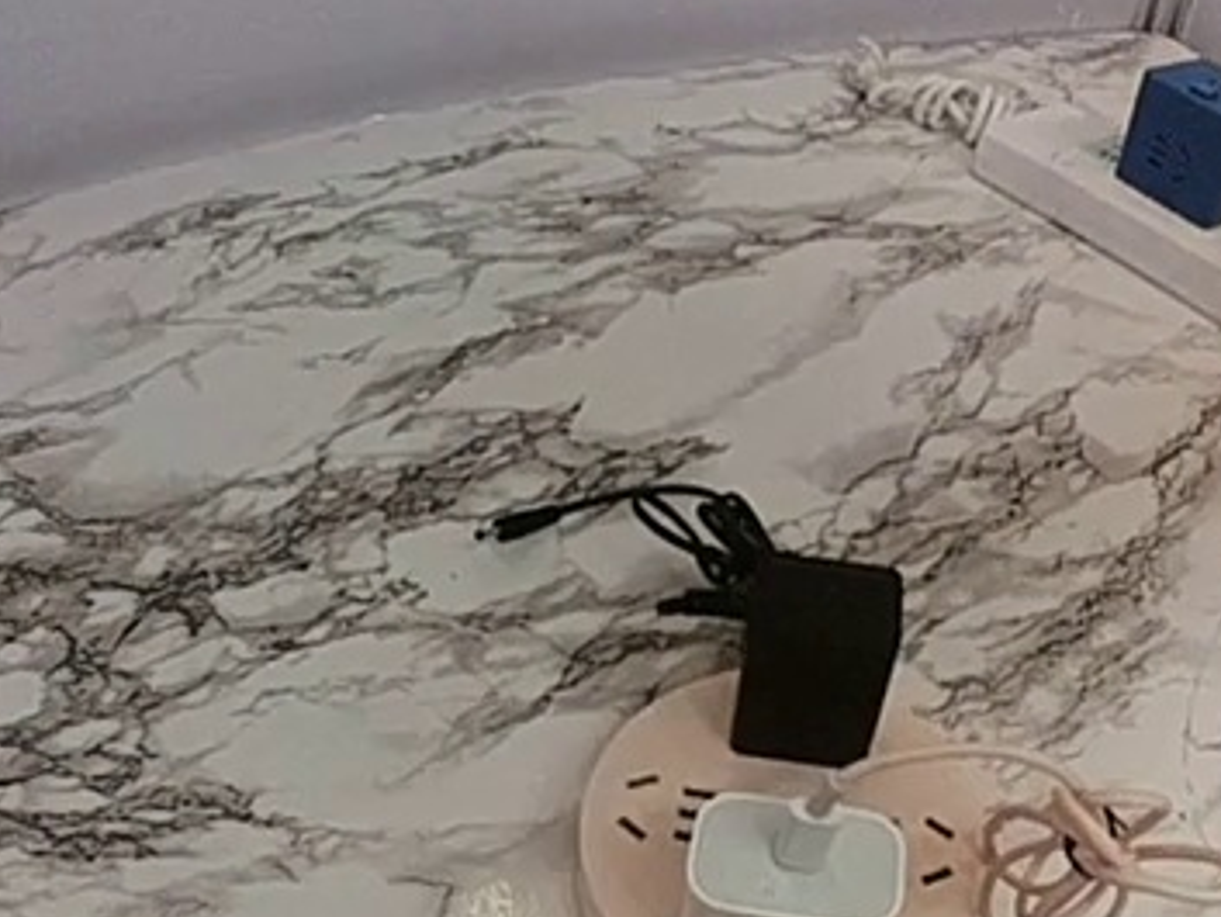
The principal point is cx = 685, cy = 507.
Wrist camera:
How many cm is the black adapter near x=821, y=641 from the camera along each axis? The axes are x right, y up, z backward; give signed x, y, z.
(3.0, -3.0, -25.7)

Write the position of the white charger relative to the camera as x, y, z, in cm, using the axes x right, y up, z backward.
(2.0, -7.2, -21.7)

